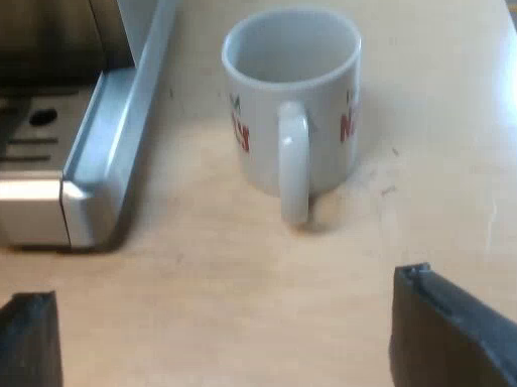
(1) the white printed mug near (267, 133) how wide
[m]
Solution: ~0.076 m.
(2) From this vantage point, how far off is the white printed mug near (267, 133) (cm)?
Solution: ~36.0 cm.
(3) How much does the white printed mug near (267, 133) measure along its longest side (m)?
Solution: ~0.134 m.
